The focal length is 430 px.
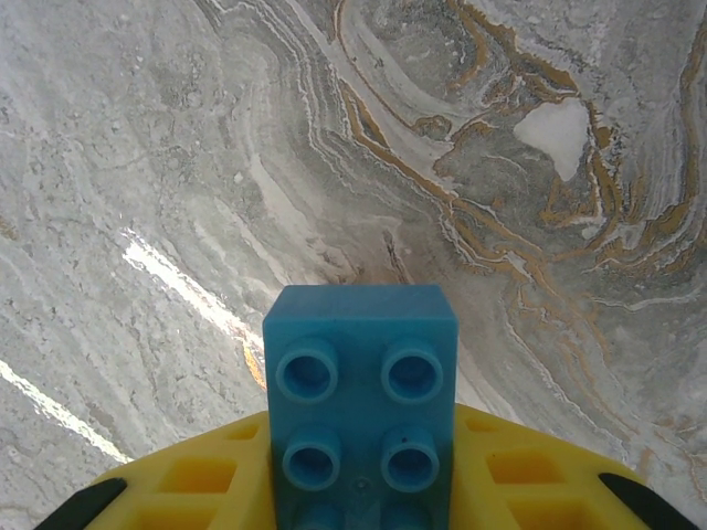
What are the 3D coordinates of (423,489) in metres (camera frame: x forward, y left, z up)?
(0.076, -0.012, -0.040)

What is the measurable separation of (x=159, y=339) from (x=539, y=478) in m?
0.12

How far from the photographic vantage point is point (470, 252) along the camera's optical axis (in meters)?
0.13

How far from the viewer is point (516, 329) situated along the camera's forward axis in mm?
131

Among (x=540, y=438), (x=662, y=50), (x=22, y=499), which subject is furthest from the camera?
(x=22, y=499)

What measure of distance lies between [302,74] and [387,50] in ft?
0.08

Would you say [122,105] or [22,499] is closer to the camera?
[122,105]

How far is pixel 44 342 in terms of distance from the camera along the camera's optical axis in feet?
0.46

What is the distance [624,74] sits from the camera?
0.11m

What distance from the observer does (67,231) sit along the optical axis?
130 millimetres

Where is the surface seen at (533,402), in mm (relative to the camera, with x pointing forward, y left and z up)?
(136, -56, -44)

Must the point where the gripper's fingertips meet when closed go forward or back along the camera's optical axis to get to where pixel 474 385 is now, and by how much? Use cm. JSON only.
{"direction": "forward", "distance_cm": 4.2}

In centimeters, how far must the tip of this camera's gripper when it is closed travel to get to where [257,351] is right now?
5.4

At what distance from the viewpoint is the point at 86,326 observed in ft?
0.45

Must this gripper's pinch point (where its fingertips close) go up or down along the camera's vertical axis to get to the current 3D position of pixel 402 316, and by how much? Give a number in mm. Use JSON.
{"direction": "up", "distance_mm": 27}

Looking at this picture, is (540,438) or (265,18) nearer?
(540,438)

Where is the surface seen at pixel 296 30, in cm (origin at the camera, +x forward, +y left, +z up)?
(11.4, 1.6, 6.3)

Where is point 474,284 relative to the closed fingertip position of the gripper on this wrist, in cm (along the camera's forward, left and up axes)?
(3.5, -3.4, 3.0)

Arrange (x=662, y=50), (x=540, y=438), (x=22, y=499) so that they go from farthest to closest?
1. (x=22, y=499)
2. (x=662, y=50)
3. (x=540, y=438)

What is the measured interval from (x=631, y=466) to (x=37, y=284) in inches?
7.87

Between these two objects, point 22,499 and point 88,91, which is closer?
point 88,91

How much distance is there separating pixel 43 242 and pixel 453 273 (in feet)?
0.41

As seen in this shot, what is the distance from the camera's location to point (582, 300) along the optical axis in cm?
12.8

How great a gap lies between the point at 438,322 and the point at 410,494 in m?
0.03

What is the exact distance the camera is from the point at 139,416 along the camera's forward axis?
14.4 cm

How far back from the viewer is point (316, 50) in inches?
4.52

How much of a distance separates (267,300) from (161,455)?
0.06 meters
